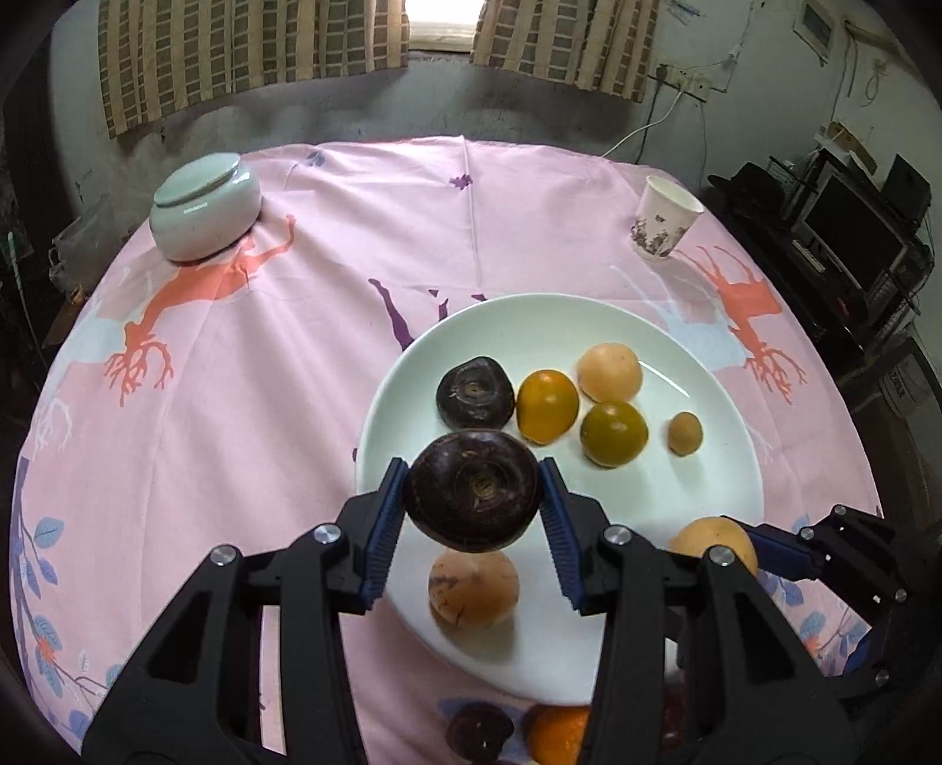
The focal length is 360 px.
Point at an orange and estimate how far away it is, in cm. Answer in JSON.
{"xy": [547, 396], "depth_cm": 19.8}
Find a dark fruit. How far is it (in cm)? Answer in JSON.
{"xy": [472, 492], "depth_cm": 10.6}
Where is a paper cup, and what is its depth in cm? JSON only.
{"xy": [669, 208], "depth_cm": 30.5}
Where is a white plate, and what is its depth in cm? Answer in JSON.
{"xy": [541, 657], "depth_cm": 13.9}
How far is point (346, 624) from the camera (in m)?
0.146
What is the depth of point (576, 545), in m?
0.078
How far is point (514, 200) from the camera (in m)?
0.391
